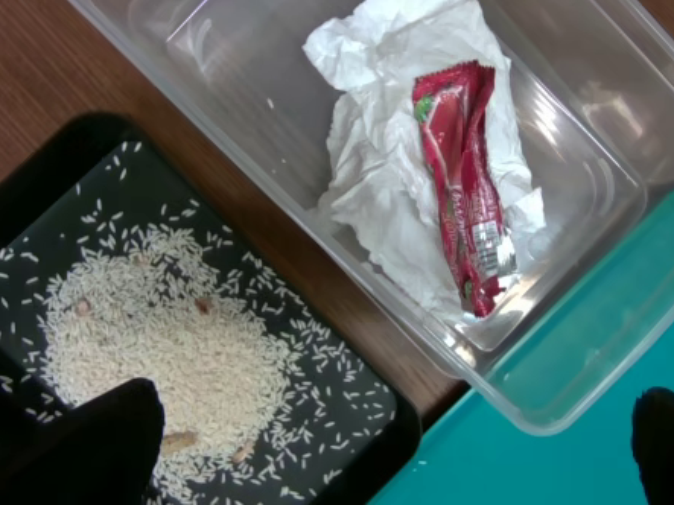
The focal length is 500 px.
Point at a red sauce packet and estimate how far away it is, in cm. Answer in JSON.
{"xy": [454, 92], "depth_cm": 27.3}
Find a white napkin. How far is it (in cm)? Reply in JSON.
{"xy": [414, 32], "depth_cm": 28.8}
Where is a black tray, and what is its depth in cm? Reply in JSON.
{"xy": [25, 221], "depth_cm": 29.6}
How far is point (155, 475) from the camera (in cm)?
30.7
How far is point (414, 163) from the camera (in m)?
0.27
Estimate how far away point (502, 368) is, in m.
0.33
